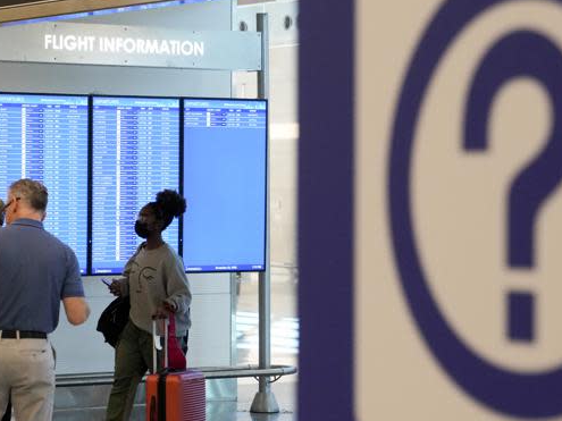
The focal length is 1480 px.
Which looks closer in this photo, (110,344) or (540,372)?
(540,372)

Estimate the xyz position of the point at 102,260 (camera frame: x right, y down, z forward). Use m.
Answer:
(-1.16, 0.33, 9.67)

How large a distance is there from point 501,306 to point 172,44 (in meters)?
9.36

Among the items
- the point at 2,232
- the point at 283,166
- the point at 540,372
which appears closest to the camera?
the point at 540,372

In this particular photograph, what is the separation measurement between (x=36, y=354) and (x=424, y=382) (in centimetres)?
533

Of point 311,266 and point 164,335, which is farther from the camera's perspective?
point 164,335

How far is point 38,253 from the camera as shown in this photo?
607cm

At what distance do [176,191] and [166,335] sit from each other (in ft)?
4.76

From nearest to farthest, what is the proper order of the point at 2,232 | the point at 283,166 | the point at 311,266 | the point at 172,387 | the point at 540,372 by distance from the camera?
the point at 540,372 < the point at 311,266 < the point at 2,232 < the point at 172,387 < the point at 283,166

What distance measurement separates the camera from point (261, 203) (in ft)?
32.6

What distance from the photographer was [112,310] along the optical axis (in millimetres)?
8972

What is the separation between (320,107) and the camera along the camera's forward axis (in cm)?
98

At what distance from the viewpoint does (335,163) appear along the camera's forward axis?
0.96 metres

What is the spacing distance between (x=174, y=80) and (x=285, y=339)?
583cm

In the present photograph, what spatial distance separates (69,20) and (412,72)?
9.11 meters

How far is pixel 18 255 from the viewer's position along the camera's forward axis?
19.8ft

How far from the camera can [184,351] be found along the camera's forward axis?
29.3ft

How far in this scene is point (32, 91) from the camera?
32.2ft

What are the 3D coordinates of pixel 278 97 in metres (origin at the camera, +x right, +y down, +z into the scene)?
(-0.03, -1.46, 19.09)

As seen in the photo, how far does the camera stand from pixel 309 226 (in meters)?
0.99

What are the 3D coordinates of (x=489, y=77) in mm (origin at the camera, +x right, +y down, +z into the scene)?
(118, -75, 839)

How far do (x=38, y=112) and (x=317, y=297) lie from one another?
8824 millimetres

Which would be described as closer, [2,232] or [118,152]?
[2,232]
